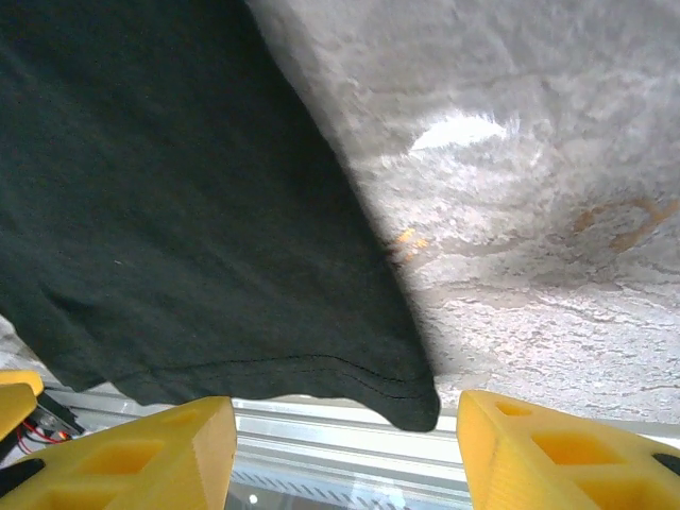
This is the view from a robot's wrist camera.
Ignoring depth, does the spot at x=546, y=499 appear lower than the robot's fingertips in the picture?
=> Yes.
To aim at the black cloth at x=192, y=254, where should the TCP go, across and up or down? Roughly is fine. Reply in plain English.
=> That's 2 inches to the left and 1 inch up.
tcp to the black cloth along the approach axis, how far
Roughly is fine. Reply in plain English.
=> 2 inches or so.
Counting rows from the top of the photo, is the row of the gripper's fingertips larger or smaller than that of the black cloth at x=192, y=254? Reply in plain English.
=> The row number is larger for the gripper's fingertips.
